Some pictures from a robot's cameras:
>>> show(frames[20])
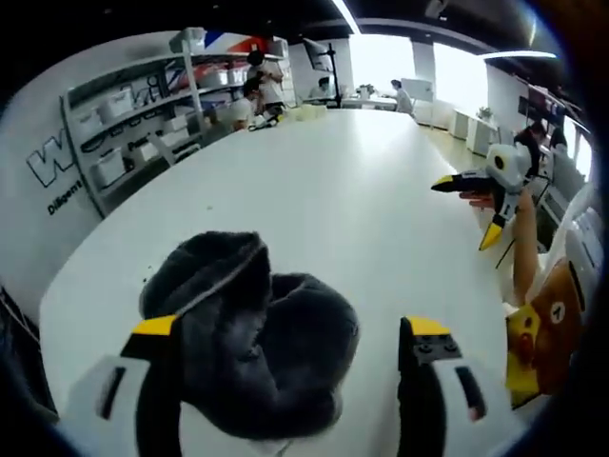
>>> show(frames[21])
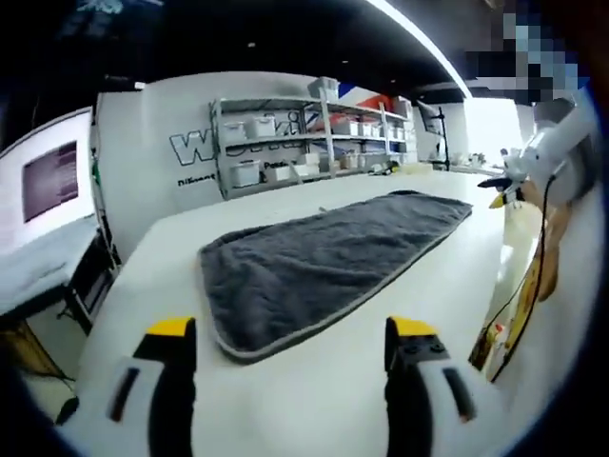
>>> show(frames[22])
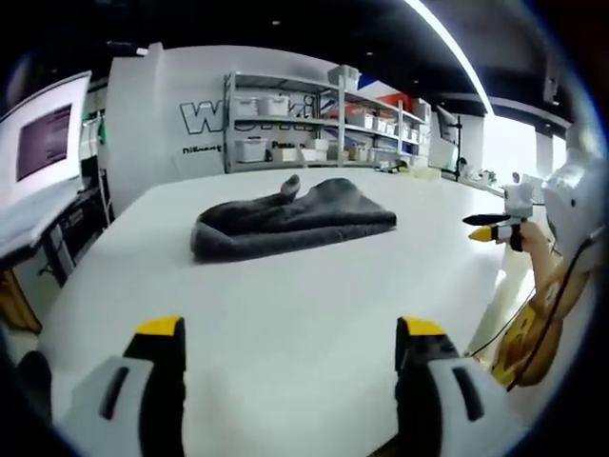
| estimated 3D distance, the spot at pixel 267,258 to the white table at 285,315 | 4 inches. |
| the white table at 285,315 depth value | 7 inches. |
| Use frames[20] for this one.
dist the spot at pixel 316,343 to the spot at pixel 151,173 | 107 inches. |
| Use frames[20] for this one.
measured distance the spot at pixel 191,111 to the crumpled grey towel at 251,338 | 108 inches. |
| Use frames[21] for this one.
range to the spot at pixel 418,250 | 11 inches. |
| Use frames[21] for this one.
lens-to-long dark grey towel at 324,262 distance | 11 inches. |
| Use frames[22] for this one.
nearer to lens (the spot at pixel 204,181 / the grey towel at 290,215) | The grey towel at 290,215. |
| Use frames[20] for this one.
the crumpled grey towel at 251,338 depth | 6 inches. |
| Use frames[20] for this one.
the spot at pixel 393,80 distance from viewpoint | 134 inches. |
